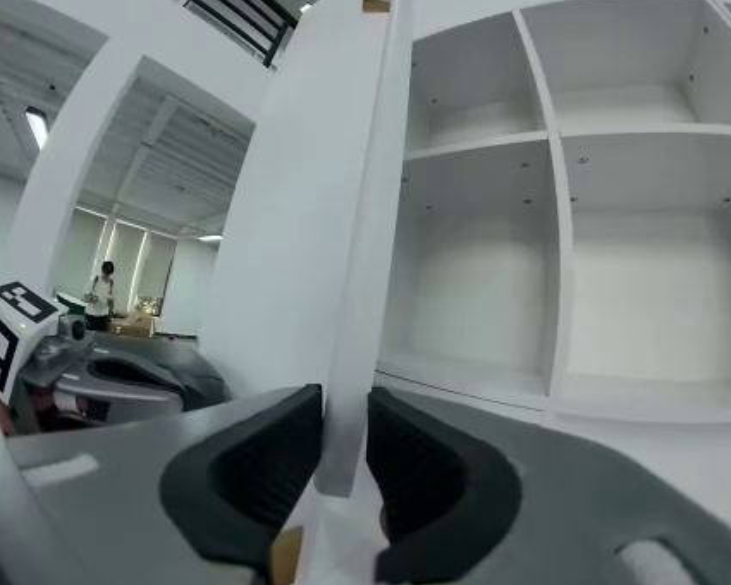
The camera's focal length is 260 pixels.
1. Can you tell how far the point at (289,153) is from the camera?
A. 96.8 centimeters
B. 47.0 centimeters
A. 96.8 centimeters
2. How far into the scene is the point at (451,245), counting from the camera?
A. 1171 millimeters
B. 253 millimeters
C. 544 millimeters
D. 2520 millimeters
C. 544 millimeters
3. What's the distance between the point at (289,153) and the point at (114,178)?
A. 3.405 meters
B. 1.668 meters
A. 3.405 meters
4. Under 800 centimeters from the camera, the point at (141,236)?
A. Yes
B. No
A. Yes
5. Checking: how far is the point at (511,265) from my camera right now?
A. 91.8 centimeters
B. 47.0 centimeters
B. 47.0 centimeters
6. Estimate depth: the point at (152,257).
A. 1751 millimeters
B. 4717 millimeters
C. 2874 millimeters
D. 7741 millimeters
B. 4717 millimeters
